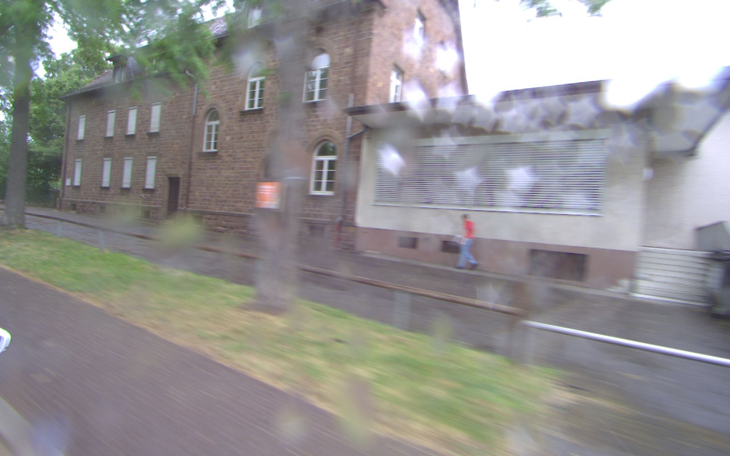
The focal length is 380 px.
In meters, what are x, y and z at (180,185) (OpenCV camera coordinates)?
(-10.25, -2.26, 21.30)

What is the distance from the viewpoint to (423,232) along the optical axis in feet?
44.0

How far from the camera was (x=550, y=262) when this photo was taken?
1127cm

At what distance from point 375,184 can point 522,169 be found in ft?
17.4

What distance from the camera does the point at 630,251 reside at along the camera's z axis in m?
10.2

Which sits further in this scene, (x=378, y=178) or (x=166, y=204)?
(x=166, y=204)

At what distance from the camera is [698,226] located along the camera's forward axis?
13267 mm

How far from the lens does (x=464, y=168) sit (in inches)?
503

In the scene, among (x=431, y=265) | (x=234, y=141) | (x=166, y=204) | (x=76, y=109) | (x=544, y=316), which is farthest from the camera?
(x=76, y=109)

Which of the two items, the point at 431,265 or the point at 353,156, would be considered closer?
the point at 431,265

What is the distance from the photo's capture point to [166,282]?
6300mm

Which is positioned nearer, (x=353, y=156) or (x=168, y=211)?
(x=353, y=156)

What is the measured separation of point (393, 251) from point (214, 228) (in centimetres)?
1018

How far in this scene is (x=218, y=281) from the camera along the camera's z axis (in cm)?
663

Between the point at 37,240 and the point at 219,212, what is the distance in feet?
34.1

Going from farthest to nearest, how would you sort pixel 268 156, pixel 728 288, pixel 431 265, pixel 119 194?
pixel 119 194 → pixel 268 156 → pixel 431 265 → pixel 728 288

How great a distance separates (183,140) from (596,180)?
2008 cm

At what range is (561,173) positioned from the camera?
1120 cm

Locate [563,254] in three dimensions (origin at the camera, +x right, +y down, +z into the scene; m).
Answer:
(5.82, 0.76, 11.12)

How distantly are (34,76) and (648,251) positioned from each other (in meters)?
16.4

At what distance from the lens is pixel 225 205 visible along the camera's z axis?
19.1 metres

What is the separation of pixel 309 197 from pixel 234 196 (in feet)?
16.2

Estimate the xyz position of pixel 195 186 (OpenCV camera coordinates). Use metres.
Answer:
(-9.16, -2.15, 20.61)
